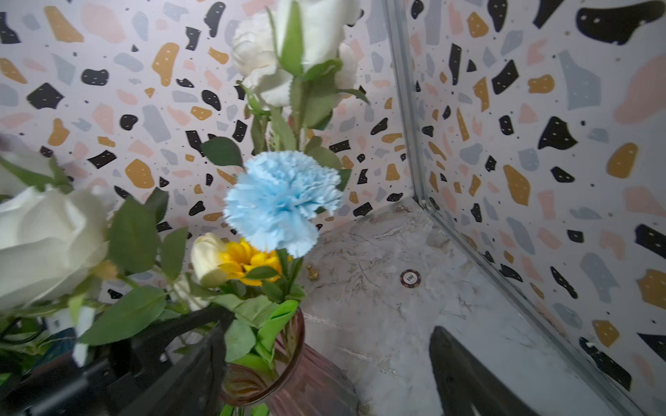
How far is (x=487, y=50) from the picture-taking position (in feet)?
1.046

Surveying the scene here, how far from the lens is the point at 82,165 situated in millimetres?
498

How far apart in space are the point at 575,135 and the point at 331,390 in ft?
1.274

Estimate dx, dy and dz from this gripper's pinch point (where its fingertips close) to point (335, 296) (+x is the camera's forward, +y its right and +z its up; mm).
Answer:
(403, 16, -129)

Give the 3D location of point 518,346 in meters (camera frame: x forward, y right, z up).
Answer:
(0.331, 0.271, -0.186)

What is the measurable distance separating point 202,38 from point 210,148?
340 millimetres

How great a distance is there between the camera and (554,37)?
9.45 inches

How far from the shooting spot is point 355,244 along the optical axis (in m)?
0.595

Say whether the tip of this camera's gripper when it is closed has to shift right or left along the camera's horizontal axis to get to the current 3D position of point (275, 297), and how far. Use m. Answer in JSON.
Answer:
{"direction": "left", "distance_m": 0.047}

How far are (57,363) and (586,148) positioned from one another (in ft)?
1.674

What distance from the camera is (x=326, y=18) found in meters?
0.132

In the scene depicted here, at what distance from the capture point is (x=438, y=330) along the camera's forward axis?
3.57 inches

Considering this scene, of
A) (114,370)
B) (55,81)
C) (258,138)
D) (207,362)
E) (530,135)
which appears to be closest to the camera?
(207,362)

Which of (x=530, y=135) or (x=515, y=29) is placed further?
(x=530, y=135)

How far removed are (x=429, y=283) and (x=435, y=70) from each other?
37.3 centimetres

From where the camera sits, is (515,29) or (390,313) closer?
(515,29)

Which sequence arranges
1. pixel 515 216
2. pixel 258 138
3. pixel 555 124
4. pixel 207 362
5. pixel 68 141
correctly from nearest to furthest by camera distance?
pixel 207 362
pixel 258 138
pixel 555 124
pixel 515 216
pixel 68 141

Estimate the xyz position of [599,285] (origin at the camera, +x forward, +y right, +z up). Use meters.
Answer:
(0.283, 0.331, -0.090)

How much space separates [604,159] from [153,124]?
703 millimetres

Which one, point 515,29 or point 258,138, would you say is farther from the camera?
point 515,29

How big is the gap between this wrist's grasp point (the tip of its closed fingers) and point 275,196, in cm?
7.8

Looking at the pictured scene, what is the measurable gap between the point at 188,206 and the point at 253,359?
0.470 m

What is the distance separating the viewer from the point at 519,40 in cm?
27.5

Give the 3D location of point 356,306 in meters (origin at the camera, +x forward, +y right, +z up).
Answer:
(0.463, 0.056, -0.186)

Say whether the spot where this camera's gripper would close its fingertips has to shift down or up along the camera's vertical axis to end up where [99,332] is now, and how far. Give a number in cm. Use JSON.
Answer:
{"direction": "down", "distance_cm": 2.8}

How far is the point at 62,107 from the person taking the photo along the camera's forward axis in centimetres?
44.7

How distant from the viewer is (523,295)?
0.416m
